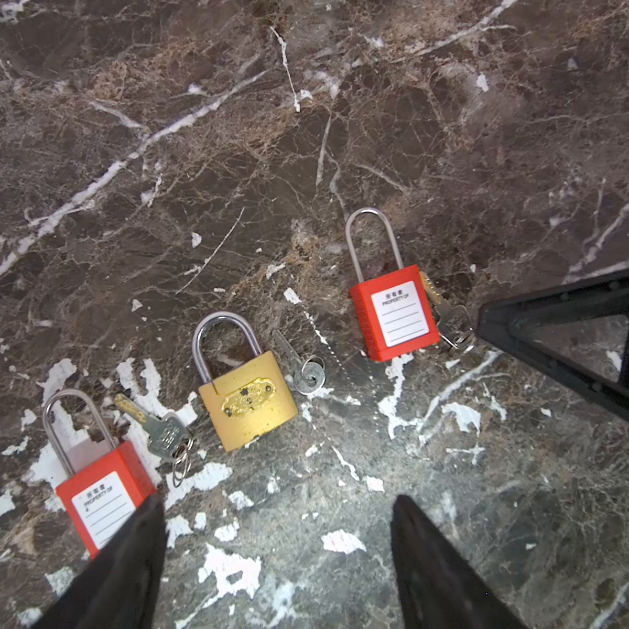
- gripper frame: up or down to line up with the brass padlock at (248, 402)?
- Shift down.
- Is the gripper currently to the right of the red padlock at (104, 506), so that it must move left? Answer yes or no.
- yes
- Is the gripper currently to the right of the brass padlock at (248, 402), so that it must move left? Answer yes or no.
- yes
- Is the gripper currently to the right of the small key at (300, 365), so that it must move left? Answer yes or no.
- no
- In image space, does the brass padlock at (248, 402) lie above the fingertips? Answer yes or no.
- Yes.
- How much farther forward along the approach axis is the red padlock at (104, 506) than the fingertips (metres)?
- Roughly 0.066 m ahead of the tips.
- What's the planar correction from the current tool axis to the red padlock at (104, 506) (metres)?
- Go 0.090 m left and 0.084 m down.
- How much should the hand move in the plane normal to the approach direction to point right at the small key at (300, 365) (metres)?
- Shift 0.018 m right and 0.038 m down.
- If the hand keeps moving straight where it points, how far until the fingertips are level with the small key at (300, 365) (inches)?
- 4.8 in forward.
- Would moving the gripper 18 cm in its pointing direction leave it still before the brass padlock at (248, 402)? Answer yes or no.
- no
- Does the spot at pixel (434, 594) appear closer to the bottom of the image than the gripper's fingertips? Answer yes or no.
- Yes.
